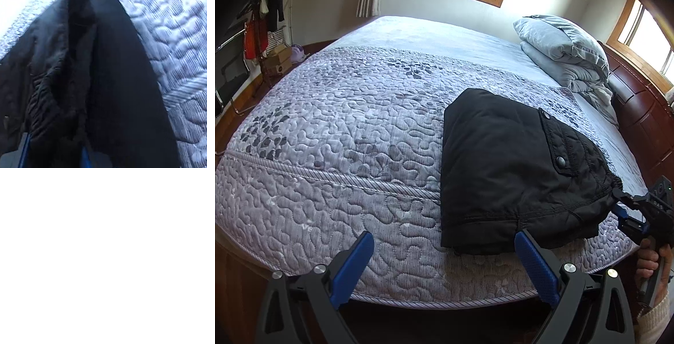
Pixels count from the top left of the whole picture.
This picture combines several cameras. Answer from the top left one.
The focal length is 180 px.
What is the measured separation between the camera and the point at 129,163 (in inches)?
5.58

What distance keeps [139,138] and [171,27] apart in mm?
123

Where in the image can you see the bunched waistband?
[60,113]

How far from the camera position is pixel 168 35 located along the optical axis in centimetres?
19.0

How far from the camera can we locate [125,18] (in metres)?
0.191

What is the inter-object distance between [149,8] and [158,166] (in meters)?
0.177

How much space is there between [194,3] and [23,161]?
8.32 inches

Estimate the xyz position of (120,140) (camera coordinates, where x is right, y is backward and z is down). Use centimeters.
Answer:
(1.5, -14.9, 4.7)

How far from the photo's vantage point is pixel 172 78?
0.182 metres

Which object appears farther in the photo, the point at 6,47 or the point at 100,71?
the point at 6,47

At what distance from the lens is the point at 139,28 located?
0.717 ft

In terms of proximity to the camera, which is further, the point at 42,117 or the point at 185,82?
the point at 185,82

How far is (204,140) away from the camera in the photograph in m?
0.143

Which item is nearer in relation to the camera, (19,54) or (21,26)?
(19,54)

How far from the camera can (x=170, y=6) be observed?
0.628ft

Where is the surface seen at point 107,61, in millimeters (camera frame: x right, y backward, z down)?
(4, -172, -21)

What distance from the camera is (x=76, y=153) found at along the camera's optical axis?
11.8cm
